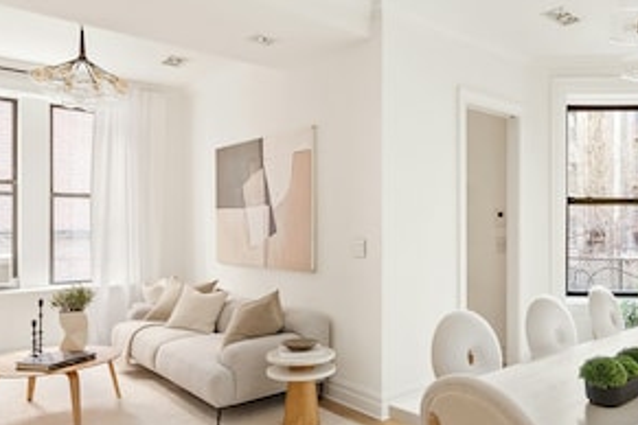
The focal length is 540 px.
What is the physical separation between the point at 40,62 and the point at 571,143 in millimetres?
5031

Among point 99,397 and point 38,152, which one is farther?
point 38,152

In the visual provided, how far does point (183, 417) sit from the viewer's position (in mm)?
3776

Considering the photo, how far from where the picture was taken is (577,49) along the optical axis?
14.1 feet

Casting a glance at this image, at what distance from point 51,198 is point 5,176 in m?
0.41

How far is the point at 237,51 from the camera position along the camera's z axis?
13.4 feet

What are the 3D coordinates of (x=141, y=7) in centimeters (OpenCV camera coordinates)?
(-94, -114, 333)

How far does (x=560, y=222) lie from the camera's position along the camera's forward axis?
15.1 ft

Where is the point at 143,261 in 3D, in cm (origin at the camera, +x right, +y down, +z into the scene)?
(-174, 54, 609)

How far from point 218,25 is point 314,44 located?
0.67m

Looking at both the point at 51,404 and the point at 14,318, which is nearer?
the point at 51,404

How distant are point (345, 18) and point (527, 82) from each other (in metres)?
1.98

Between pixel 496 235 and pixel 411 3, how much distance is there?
229 cm

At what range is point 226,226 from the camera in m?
5.38

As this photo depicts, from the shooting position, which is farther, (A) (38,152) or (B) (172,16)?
(A) (38,152)

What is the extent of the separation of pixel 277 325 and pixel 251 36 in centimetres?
201

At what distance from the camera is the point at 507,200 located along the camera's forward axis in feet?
15.1

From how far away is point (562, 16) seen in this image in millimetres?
3619

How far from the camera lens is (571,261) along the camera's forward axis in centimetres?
474

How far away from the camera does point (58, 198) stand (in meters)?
5.99

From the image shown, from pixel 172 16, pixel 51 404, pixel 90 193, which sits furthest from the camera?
pixel 90 193

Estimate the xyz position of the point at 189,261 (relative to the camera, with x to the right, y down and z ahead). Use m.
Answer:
(-1.34, 0.57, 6.36)

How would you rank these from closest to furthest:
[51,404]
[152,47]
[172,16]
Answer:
[172,16]
[51,404]
[152,47]
